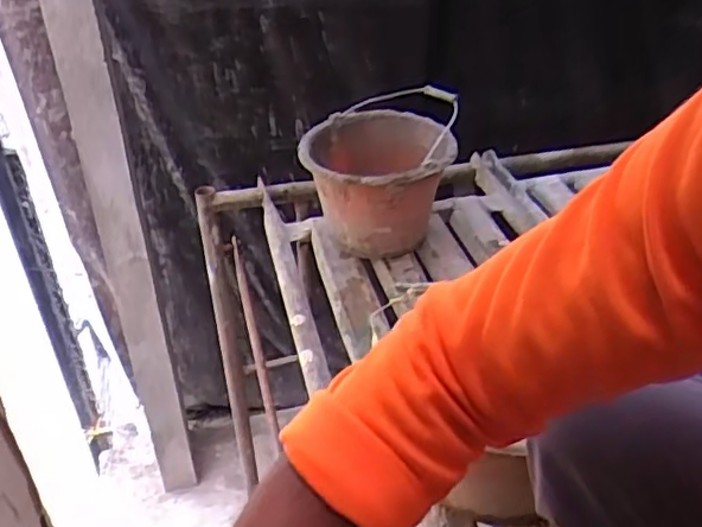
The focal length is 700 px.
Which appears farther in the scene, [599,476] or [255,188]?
[255,188]

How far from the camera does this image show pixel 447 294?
1.352 feet

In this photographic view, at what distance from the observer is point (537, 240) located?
37.0cm

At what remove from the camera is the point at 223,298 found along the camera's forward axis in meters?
1.64

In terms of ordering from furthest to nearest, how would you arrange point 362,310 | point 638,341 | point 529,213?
point 529,213
point 362,310
point 638,341

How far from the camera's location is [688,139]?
0.960ft

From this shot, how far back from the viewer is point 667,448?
493 mm

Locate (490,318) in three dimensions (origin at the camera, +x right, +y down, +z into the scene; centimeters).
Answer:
(7.5, 3.0, 37.3)

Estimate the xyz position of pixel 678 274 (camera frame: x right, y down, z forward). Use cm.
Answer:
(14.4, 0.5, 30.6)

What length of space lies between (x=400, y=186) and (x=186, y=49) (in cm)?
180.5

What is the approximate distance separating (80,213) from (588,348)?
2728mm

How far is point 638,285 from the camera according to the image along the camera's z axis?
1.071 feet

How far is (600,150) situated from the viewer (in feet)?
5.47

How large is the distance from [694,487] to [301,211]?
3.899 feet

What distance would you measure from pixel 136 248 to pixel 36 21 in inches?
38.92

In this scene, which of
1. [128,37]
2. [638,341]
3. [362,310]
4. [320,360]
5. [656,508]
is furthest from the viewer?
[128,37]

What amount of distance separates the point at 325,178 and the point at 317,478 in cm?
83.3

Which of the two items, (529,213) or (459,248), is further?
(529,213)

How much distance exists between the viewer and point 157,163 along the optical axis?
9.374ft

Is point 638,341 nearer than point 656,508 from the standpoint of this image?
Yes

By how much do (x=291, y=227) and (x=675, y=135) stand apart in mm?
1131

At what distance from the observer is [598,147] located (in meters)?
1.66

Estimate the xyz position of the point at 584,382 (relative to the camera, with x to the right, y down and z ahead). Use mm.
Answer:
(121, 62, 362)
